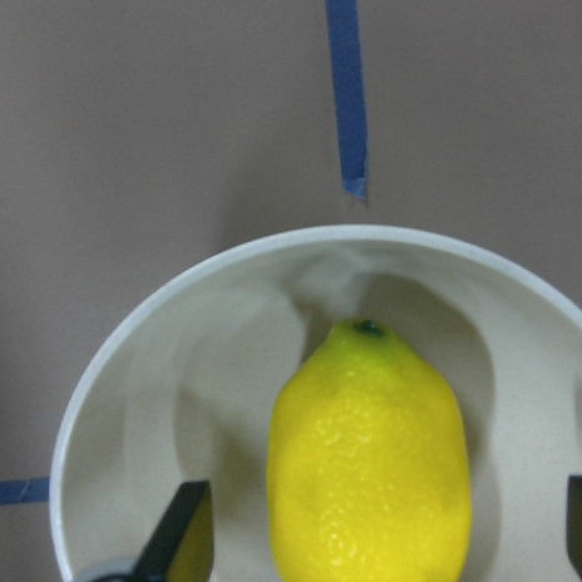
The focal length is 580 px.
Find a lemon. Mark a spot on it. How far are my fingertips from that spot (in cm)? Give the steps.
Where the fingertips would meet: pixel (386, 495), depth ≈ 16.0 cm
Lemon: pixel (369, 482), depth ≈ 15.0 cm
Ahead = object depth - fingertip depth = 15.0 - 16.0 = -1.0 cm
Right of the fingertips ≈ -0.5 cm
Down from the fingertips ≈ -0.7 cm
Distance = √(ahead² + right² + down²) = √((-1.0)² + (-0.5)² + (-0.7)²) = 1.3 cm
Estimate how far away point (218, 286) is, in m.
0.160
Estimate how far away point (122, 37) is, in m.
0.187
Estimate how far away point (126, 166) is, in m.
0.195
